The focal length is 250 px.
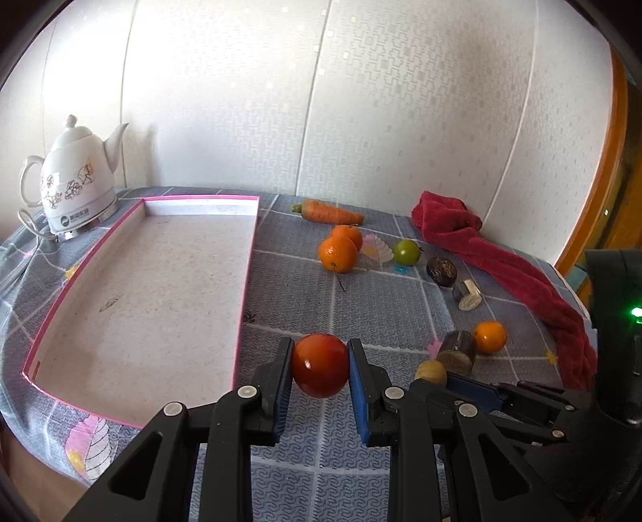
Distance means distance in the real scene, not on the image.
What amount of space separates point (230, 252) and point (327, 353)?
0.20 metres

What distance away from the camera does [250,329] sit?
7.58 inches

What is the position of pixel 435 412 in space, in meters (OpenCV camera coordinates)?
(0.039, 0.044, 0.067)

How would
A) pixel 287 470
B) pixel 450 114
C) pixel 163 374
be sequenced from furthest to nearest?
pixel 450 114 → pixel 163 374 → pixel 287 470

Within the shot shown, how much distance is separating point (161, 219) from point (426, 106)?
0.45 meters

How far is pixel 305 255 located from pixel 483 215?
0.41m

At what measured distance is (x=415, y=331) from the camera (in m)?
0.22

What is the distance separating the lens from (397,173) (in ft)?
1.28

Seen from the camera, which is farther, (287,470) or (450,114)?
(450,114)

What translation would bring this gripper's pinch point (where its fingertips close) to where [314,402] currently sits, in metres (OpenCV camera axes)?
(-0.003, 0.049, 0.024)

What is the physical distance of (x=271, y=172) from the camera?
39.7 cm

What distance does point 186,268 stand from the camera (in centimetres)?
23.1

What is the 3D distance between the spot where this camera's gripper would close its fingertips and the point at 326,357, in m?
0.03

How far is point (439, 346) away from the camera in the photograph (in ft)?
0.69

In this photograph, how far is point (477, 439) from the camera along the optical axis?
0.158 ft

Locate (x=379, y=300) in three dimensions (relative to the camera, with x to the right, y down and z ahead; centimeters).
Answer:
(6.1, 2.1, 24.4)

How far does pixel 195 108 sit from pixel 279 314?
0.39 metres

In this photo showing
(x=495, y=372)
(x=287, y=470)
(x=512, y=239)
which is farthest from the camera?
(x=512, y=239)

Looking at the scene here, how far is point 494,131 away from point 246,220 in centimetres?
47.1

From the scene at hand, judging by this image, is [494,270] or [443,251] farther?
[443,251]

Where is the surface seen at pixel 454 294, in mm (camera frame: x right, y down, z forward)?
(158, 17, 258)

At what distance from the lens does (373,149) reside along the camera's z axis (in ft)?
1.20

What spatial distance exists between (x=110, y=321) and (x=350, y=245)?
25.0cm

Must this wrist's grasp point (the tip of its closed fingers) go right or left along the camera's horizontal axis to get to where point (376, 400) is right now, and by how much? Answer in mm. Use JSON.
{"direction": "right", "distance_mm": 19}

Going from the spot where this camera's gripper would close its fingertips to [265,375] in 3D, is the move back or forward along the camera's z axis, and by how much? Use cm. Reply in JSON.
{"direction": "back", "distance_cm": 4.3}

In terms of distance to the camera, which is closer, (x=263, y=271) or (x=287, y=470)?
(x=287, y=470)

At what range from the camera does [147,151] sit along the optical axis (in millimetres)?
351
